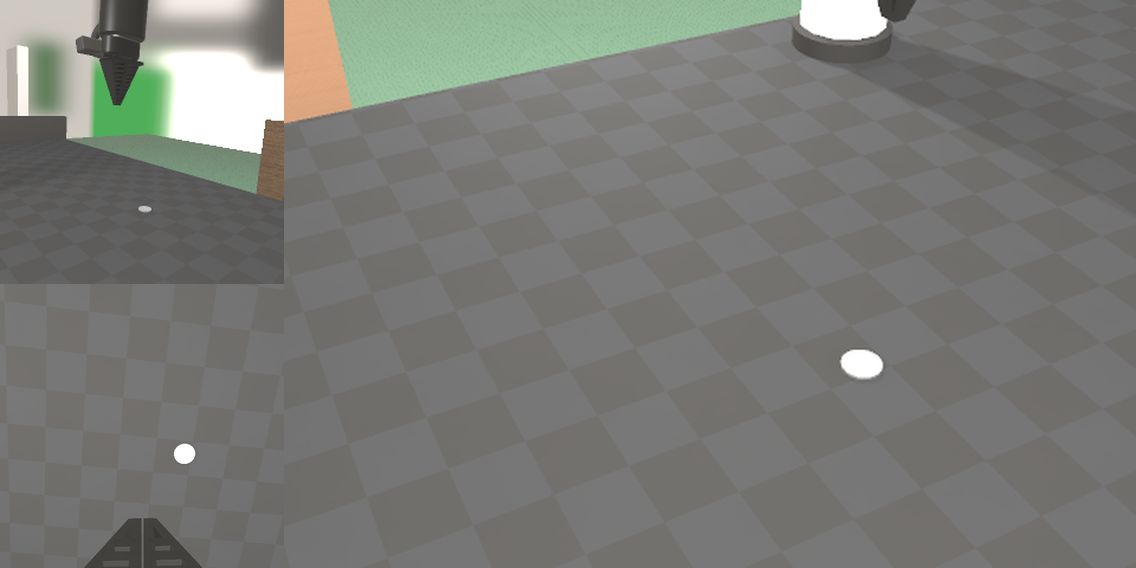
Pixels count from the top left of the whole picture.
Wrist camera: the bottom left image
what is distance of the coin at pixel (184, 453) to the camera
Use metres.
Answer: 0.278 m
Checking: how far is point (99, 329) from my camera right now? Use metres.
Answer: 0.251 m
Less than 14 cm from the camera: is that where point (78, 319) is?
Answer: no
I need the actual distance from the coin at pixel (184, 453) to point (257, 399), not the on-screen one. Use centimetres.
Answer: 9.8 cm
